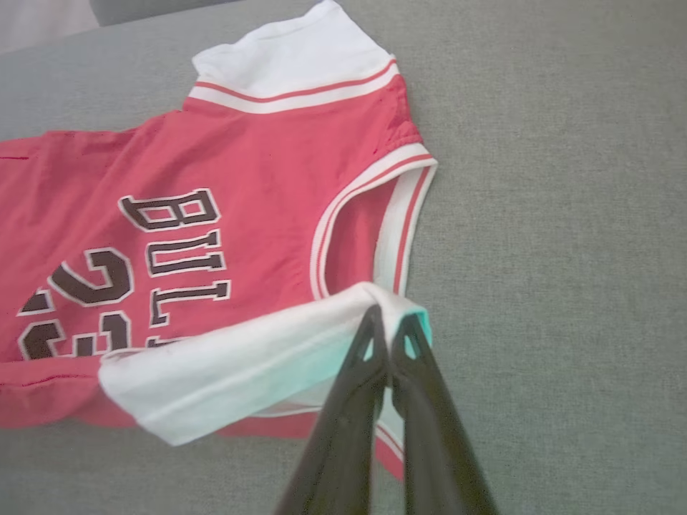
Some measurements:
Tell me if pixel (117,388) is beyond 72 millimetres from the camera. Yes or no?
yes

which one is more distant pixel (106,249) or pixel (486,322)
The more distant is pixel (106,249).

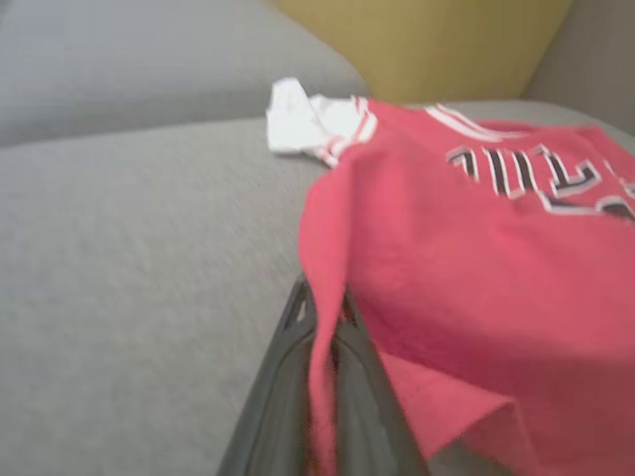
Tell me if pixel (363,176) is beyond 100 millimetres from the camera. Yes or no?
yes

which one is more distant pixel (159,324) or pixel (466,28)
The more distant is pixel (466,28).

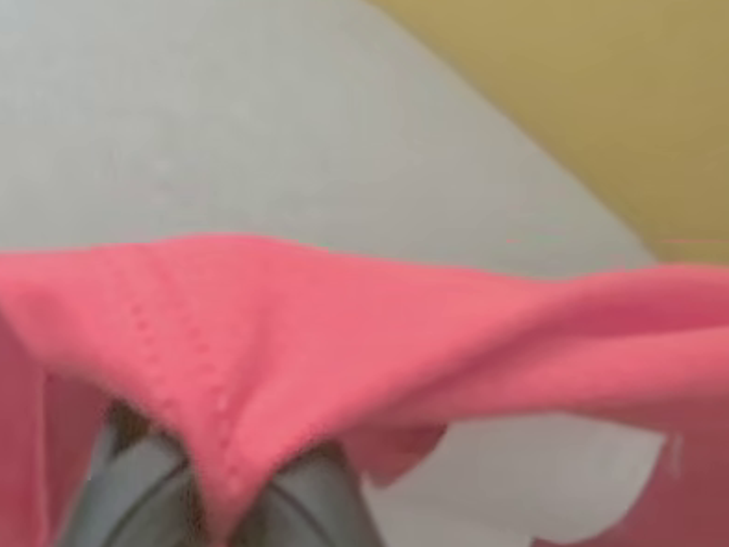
Tell me if pixel (655,38) is beyond 1000 millimetres from the camera. Yes or no?
no

which one is more distant pixel (479,97) or pixel (73,63)
The more distant is pixel (479,97).

